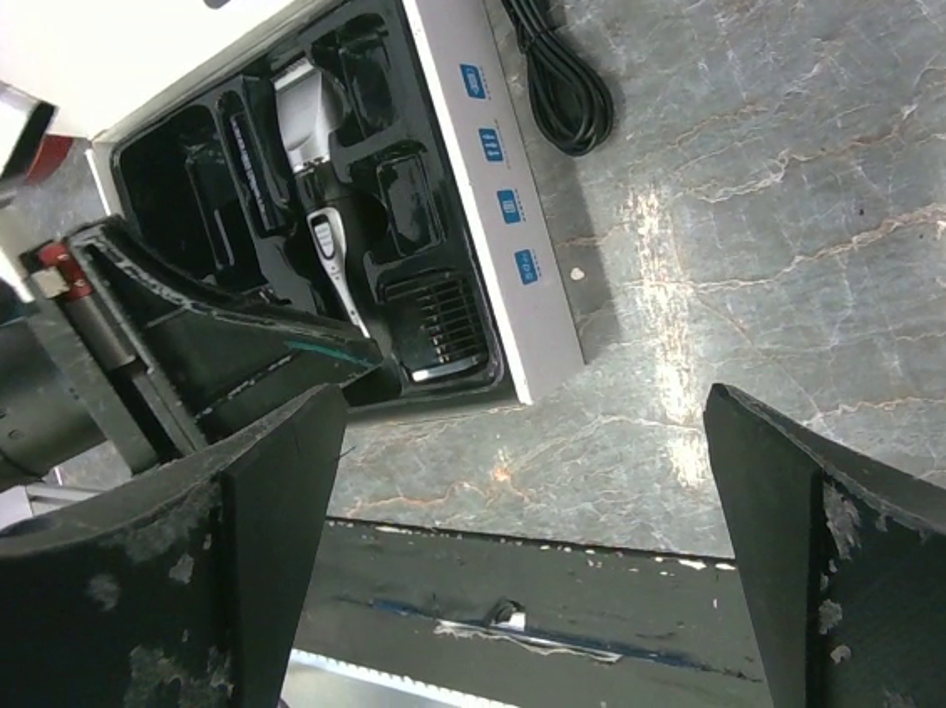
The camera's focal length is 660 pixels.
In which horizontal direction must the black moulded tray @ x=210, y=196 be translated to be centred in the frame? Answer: Right.
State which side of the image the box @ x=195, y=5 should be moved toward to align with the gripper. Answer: Right.
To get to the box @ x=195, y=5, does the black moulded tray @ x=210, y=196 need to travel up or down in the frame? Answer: Up.
